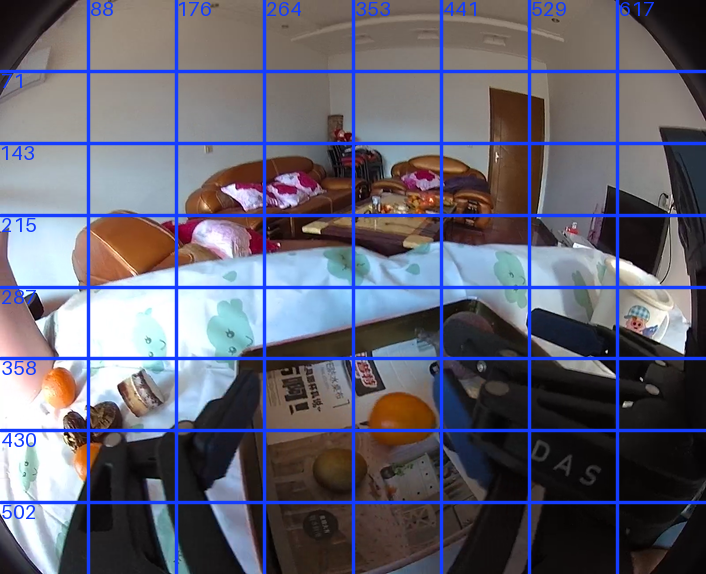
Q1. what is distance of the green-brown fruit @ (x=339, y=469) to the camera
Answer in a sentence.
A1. Relative to the camera, the green-brown fruit @ (x=339, y=469) sits at a depth of 12.2 centimetres.

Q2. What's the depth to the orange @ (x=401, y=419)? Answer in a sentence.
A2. The range from the camera to the orange @ (x=401, y=419) is 12.9 centimetres.

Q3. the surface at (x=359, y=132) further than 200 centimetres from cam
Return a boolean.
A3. True

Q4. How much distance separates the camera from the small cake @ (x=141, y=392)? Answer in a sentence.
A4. The camera is separated from the small cake @ (x=141, y=392) by 15.7 centimetres.

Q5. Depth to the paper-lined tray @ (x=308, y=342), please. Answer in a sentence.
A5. The paper-lined tray @ (x=308, y=342) appears at a camera distance of 18.6 centimetres.

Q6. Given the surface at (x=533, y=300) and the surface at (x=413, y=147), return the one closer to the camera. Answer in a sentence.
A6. Of the surface at (x=533, y=300) and the surface at (x=413, y=147), the one in front from the camera's view is the surface at (x=533, y=300).

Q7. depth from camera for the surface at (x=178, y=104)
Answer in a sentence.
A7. The surface at (x=178, y=104) has a depth from the camera of 163.7 centimetres.

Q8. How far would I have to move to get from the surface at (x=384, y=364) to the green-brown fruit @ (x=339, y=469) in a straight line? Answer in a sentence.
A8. The 3D distance between the surface at (x=384, y=364) and the green-brown fruit @ (x=339, y=469) comes to 10.2 centimetres.

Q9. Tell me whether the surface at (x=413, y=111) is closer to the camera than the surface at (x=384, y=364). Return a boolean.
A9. False

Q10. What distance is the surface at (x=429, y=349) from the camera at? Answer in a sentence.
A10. Seen from the camera, the surface at (x=429, y=349) lies at a depth of 22.3 centimetres.

